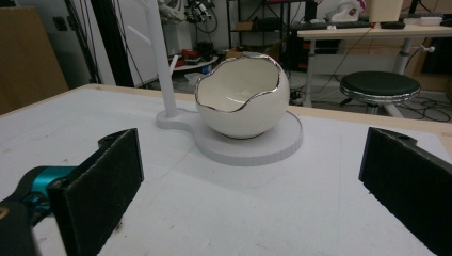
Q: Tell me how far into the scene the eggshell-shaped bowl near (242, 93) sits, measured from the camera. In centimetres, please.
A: 38.6
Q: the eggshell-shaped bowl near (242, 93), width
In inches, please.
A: 4.9
